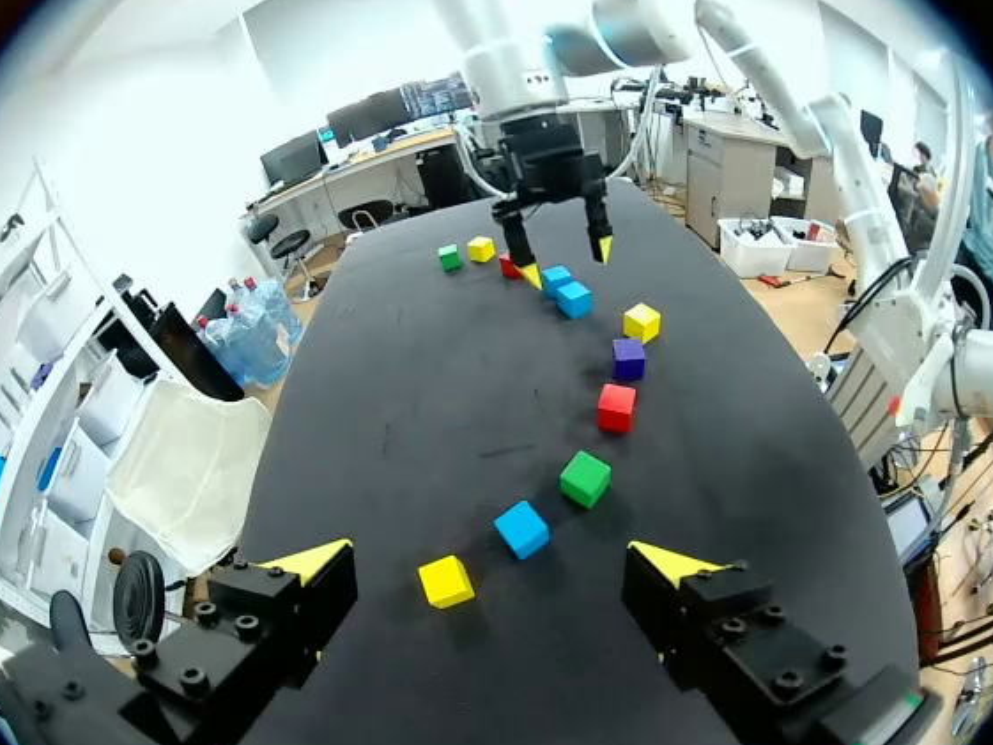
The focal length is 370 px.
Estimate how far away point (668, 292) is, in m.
0.440
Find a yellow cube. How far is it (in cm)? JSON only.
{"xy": [445, 579], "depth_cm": 25.3}
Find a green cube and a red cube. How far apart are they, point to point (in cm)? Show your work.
Green cube: pixel (586, 475), depth ~ 28.3 cm
Red cube: pixel (618, 399), depth ~ 31.9 cm
Gap across the image ~ 7.2 cm
Depth gap = 31.9 - 28.3 = 3.6 cm
Straight-line distance = sqrt(gap across the image**2 + depth gap**2) = sqrt(7.2**2 + 3.6**2) = 8.0 cm
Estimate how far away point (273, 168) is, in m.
2.350
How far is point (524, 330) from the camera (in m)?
0.447
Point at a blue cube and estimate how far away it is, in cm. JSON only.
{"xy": [519, 526], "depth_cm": 26.9}
